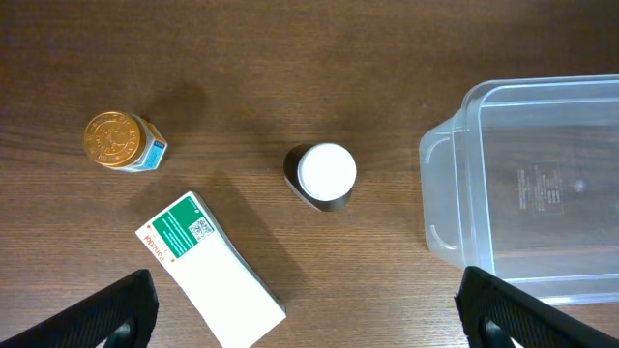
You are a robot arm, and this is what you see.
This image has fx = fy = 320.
If the small gold-lidded jar located at (126, 145) tows the white cap located at (327, 167) behind it, which way is the pair heading in the image, right or left?
left
Picture this frame reflected across its horizontal center line. On which side of the white cap located at (327, 167), left or right, does the small gold-lidded jar located at (126, 145) land?
left
